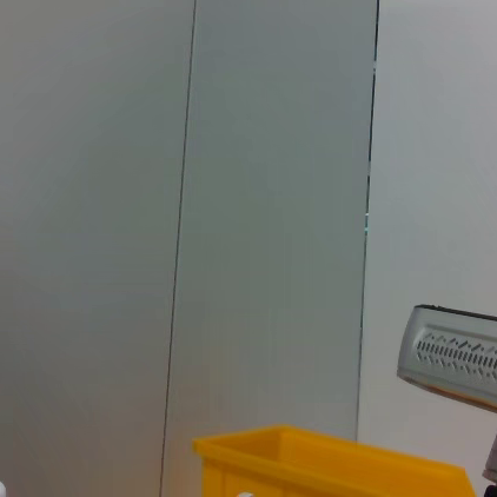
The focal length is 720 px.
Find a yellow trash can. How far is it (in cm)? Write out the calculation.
Location: (337, 462)
Endpoints: (204, 461), (436, 461)
Span in pixels = 436 - 204 = 232 px
Physical span ≈ 19.8 cm
Depth = focal length × physical span / span in pixels = 720 × 19.8 / 232 = 61.4 cm
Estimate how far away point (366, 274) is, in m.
0.990
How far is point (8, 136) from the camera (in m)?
0.546
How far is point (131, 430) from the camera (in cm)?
64.6
